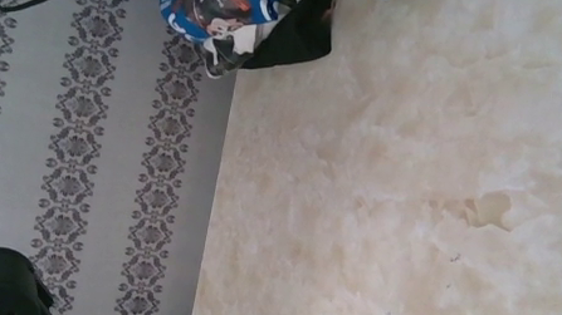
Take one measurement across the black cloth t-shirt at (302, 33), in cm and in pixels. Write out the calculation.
Real span ≈ 6.7 cm
Edges: (281, 19), (329, 52)
Span in the image = sqrt((329 - 281)^2 + (52 - 19)^2) = 58 px
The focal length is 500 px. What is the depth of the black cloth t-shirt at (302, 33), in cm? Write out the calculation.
Depth = focal length * real span / span in the image = 500 * 6.7 / 58 = 57.8 cm
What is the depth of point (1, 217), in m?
0.684
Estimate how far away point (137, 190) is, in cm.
78.1
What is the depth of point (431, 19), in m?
0.428
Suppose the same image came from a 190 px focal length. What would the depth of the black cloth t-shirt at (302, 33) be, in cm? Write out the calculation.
Depth = focal length * real span / span in the image = 190 * 6.7 / 58 = 21.9 cm
